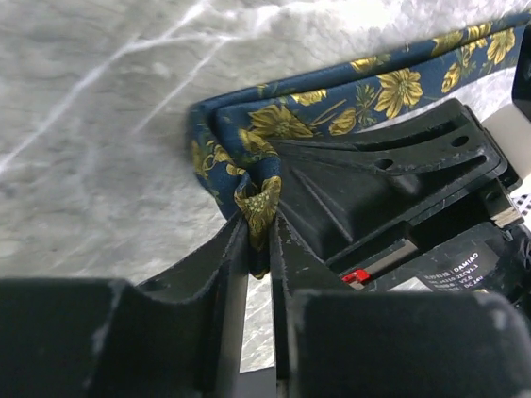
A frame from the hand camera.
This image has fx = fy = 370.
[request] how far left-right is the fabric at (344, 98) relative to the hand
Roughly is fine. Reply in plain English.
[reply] 45 mm right.
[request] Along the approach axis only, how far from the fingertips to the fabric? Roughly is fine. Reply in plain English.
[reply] About 91 mm along the axis.
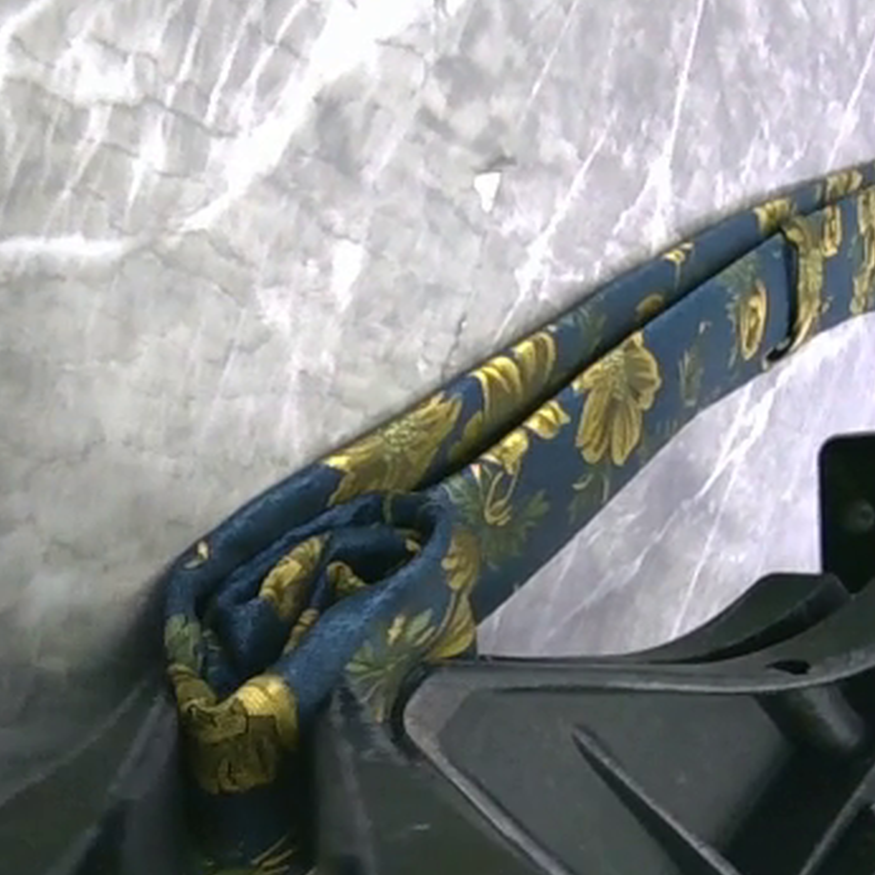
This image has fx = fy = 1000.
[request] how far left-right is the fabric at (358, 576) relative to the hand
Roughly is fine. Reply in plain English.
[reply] 16 mm right.
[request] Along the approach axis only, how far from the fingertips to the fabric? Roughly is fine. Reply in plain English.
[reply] About 21 mm along the axis.
